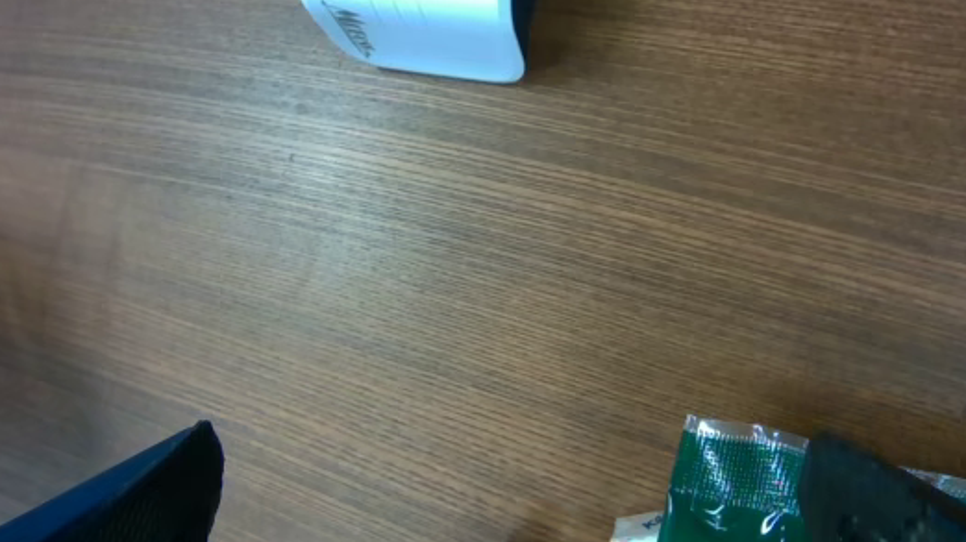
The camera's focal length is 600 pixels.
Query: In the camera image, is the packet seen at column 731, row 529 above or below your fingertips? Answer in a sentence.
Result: In the camera image, the packet seen at column 731, row 529 is below the fingertips.
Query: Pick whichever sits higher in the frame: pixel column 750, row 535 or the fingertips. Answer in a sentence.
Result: The fingertips are higher in the frame.
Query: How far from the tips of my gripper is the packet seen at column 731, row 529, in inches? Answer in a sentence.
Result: The packet seen at column 731, row 529 is located 4.4in from the end effector's fingertips.
